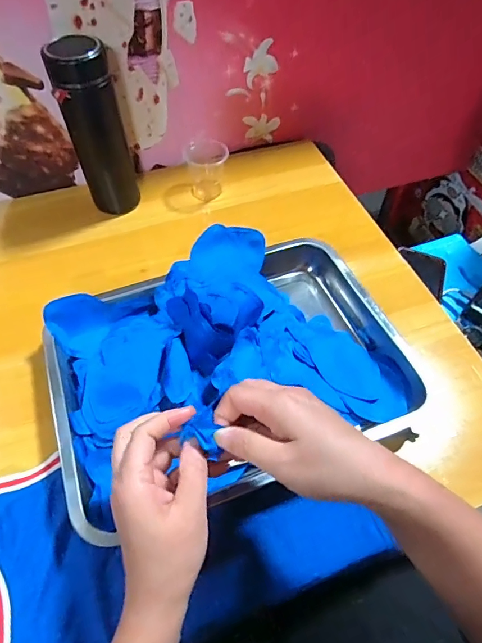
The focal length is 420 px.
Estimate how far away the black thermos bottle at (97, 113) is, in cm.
56.7
